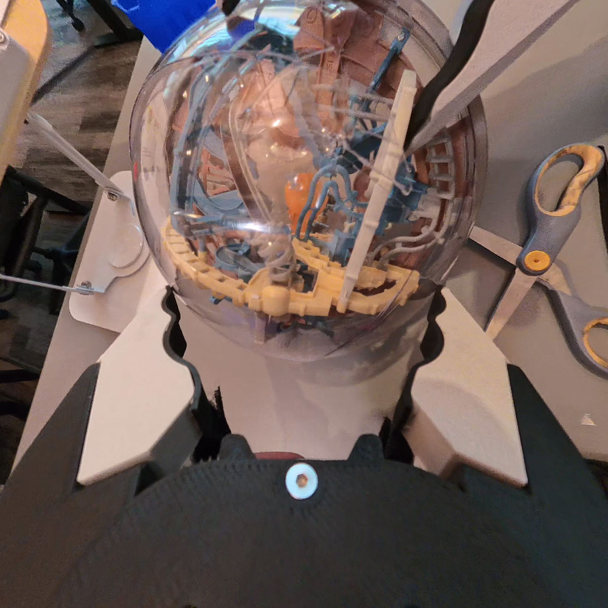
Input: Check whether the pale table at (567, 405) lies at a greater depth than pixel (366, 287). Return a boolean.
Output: true
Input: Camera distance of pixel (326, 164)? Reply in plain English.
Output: Measured from the camera, pixel (326, 164) is 9.8 centimeters away.
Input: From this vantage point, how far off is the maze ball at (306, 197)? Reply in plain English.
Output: The camera is separated from the maze ball at (306, 197) by 9.8 centimeters.
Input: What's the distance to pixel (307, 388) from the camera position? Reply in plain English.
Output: Seen from the camera, pixel (307, 388) lies at a depth of 25.6 centimeters.
